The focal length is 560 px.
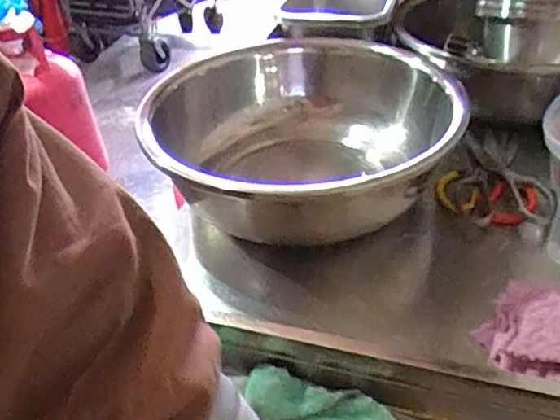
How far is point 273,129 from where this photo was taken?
87.0cm

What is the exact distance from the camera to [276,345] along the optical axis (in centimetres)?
54.4

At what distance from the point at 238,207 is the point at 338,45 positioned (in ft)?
1.168

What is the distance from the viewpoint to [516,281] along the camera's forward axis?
1.949 ft

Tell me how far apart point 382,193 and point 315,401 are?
28.8 cm

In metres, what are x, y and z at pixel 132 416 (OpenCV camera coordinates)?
(-0.064, 0.089, 0.243)

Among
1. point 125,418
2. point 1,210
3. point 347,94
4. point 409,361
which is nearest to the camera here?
point 1,210

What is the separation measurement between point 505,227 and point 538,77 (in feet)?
0.708

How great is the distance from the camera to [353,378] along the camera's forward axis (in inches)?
20.85

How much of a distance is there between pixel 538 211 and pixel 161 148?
0.442 metres

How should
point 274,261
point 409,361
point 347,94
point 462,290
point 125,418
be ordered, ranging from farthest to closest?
point 347,94 > point 274,261 > point 462,290 > point 409,361 > point 125,418

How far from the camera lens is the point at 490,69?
29.76 inches

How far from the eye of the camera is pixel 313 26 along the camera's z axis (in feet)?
3.022

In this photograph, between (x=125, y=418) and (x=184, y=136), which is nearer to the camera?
(x=125, y=418)

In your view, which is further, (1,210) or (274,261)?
(274,261)

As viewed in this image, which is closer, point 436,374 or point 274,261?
point 436,374

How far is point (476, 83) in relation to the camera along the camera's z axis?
787 mm

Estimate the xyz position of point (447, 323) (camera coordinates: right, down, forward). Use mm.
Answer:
(170, 115, 569)

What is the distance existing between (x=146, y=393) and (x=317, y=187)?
1.137 ft

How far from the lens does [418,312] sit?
592 millimetres

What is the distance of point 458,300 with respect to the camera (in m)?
0.592

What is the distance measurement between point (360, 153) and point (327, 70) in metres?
0.134

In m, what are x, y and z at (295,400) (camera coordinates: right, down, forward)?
(0.014, 0.180, 0.530)
